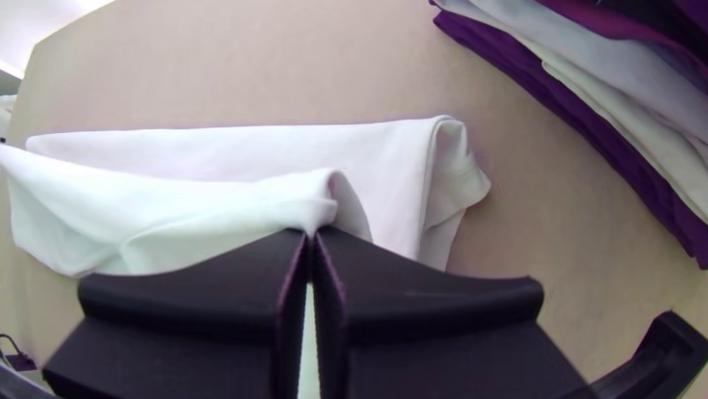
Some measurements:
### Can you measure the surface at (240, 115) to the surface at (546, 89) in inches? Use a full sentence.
The real-world distance between the surface at (240, 115) and the surface at (546, 89) is approximately 9.5 inches.

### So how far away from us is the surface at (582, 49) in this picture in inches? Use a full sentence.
The estimated depth of the surface at (582, 49) from the camera is 5.3 inches.

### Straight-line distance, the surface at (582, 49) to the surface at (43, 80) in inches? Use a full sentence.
The vector from the surface at (582, 49) to the surface at (43, 80) has a length of 29.7 inches.

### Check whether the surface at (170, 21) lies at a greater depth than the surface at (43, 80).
no

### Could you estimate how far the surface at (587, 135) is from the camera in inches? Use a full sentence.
From the lens, the surface at (587, 135) is about 7.5 inches away.

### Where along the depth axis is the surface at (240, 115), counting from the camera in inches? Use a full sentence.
Relative to the camera, the surface at (240, 115) sits at a depth of 10.3 inches.

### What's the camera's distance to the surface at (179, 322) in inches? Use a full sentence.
From the viewpoint of this photo, the surface at (179, 322) is 1.5 inches away.

